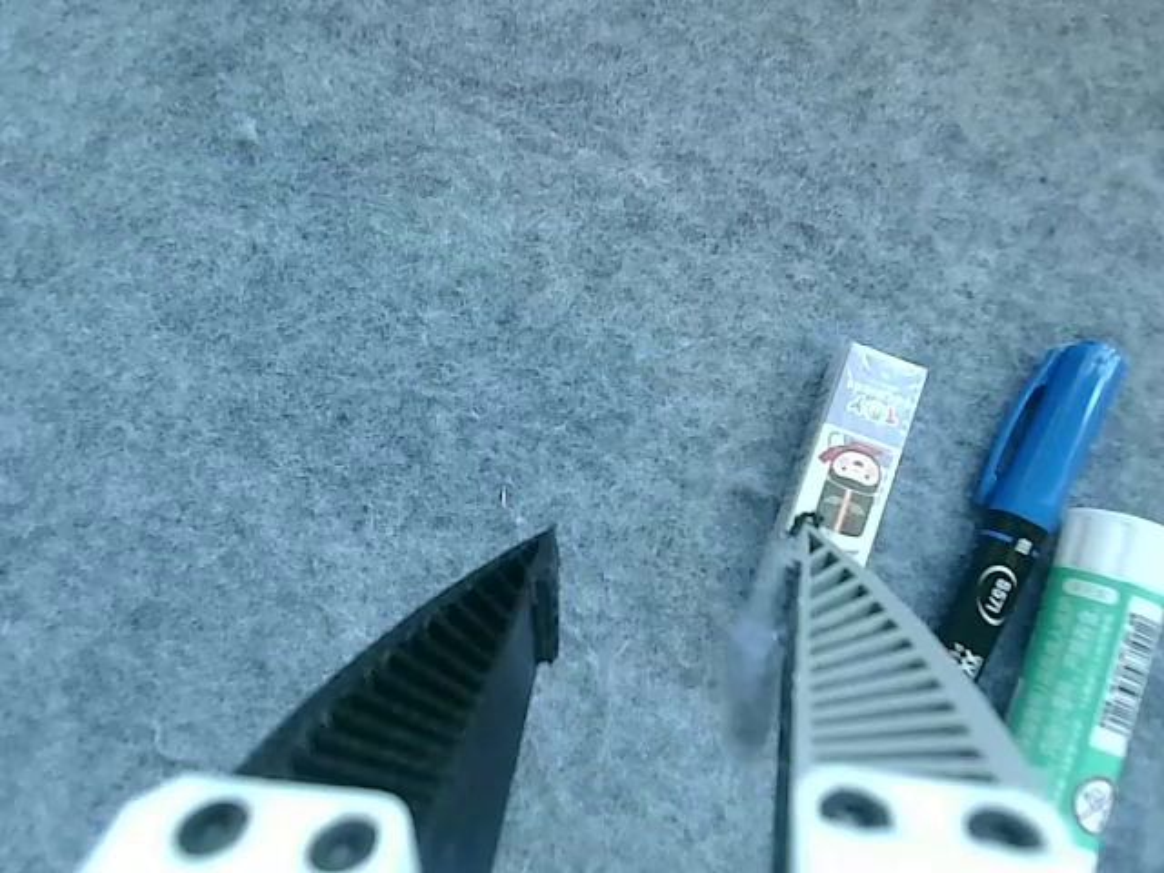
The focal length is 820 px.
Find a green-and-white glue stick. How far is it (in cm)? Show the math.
Position in the image: (1086, 657)
Edge pixels: (1051, 788), (1128, 514)
Size in the image = sqrt((1128 - 1051)**2 + (788 - 514)**2) = 285 px
True size ~ 5.5 cm
Depth = focal length * true size / size in the image = 820 * 5.5 / 285 = 15.8 cm
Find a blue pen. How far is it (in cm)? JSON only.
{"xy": [1028, 481], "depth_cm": 17.2}
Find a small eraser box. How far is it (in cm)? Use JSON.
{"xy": [855, 457], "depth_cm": 16.7}
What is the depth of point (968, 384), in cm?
18.3
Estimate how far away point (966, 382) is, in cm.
18.3
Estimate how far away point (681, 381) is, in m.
0.182
